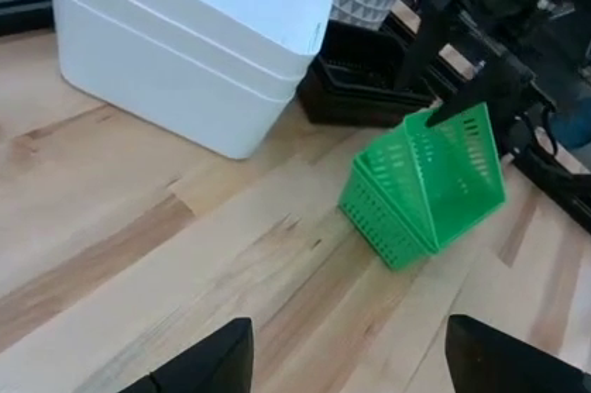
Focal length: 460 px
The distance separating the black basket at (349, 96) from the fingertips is 414 millimeters.
